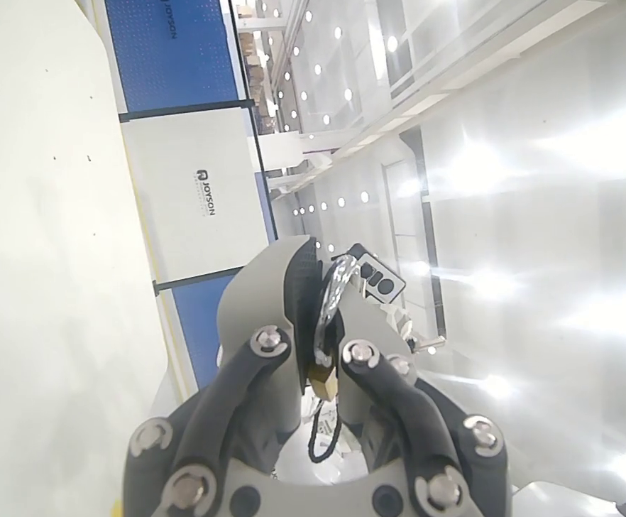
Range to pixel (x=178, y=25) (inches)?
115.5 inches
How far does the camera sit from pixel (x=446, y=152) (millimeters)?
4762 millimeters
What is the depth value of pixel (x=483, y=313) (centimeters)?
465.2 centimeters
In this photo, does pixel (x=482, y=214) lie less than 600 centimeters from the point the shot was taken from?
yes
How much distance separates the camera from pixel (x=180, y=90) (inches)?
119.5 inches
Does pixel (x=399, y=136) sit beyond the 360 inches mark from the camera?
no
